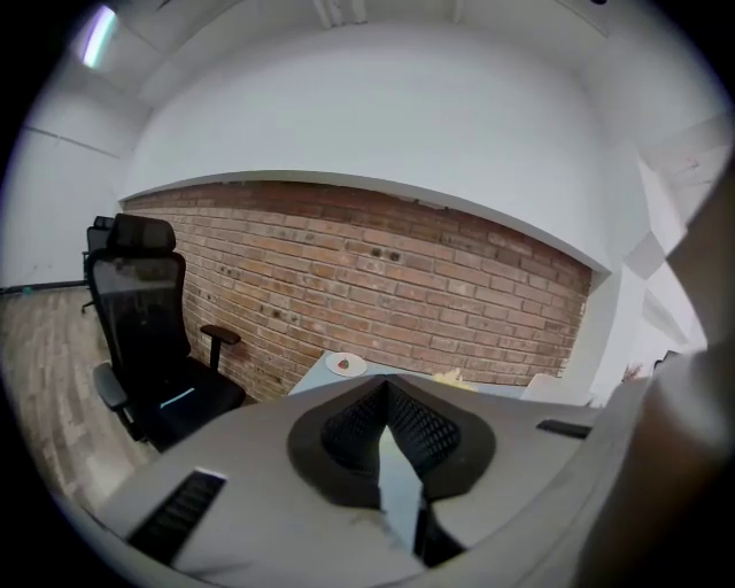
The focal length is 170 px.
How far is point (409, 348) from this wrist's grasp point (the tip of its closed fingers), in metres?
0.59

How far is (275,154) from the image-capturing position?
510mm

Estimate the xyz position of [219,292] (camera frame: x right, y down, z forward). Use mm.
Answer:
(-836, 12, 726)

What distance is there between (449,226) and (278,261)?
71.5 centimetres

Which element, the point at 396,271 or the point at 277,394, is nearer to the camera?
the point at 396,271

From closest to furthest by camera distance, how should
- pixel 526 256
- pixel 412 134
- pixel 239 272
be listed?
pixel 412 134, pixel 526 256, pixel 239 272

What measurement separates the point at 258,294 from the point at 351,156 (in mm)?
688

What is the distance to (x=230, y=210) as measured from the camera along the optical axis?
685mm

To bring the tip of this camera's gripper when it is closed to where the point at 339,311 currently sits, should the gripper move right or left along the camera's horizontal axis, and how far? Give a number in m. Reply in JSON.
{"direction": "left", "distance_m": 0.162}

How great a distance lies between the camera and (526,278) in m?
0.60

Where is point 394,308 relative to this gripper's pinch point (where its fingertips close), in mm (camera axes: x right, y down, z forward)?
(54, 17, 543)

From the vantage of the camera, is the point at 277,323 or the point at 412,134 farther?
the point at 277,323

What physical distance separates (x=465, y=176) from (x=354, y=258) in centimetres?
48.6

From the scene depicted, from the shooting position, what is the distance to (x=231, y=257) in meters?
0.70

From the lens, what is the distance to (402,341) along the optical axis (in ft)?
2.17

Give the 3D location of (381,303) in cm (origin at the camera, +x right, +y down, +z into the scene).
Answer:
(1.4, 5.2, 65.6)

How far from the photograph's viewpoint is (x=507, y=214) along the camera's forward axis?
46.4 centimetres

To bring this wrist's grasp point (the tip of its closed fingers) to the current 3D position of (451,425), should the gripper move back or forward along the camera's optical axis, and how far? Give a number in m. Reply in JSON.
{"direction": "back", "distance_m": 0.057}

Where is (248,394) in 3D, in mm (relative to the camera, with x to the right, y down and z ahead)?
(-753, 608, 775)

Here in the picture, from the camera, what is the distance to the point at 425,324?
0.65m

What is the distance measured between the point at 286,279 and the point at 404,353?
22.78 inches

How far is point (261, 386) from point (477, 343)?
3.545 ft

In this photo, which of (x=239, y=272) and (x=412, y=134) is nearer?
(x=412, y=134)

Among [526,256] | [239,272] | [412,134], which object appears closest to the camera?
[412,134]

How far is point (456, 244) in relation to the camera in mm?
614

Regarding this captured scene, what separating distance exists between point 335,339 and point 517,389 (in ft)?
2.82

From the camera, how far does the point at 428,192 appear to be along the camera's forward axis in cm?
50.1
